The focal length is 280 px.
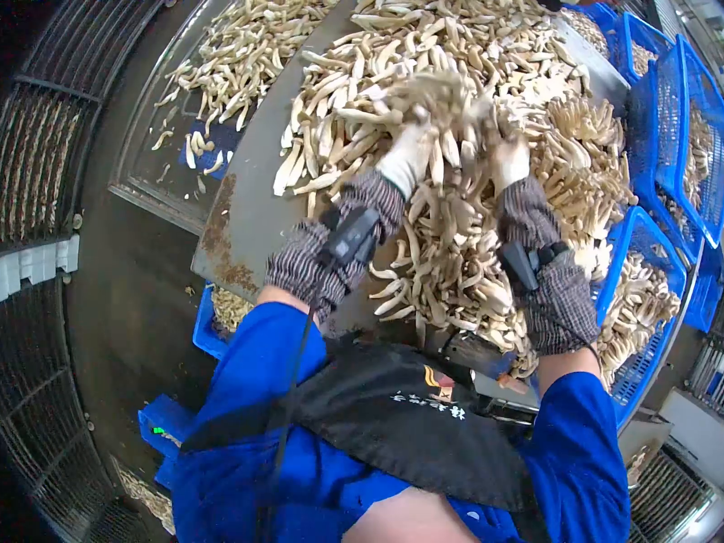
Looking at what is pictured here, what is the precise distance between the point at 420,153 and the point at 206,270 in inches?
19.86

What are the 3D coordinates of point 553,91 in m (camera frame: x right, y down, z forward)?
(0.484, -0.476, 0.476)

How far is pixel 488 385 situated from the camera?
2.007 feet

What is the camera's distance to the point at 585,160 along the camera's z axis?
368mm

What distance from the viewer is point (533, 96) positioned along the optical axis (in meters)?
0.479

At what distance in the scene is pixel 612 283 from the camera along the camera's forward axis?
39.5 centimetres

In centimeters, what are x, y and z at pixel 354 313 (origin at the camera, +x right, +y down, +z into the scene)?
(-1.7, 8.8, 57.7)

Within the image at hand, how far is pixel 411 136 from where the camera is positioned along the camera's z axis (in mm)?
351

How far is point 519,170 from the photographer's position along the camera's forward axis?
0.338 m

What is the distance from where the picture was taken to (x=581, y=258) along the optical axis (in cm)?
43.5

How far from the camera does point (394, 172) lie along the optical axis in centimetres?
36.4

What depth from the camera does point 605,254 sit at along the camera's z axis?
0.409m

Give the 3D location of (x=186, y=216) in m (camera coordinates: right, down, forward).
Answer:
(-0.538, -0.163, 0.708)
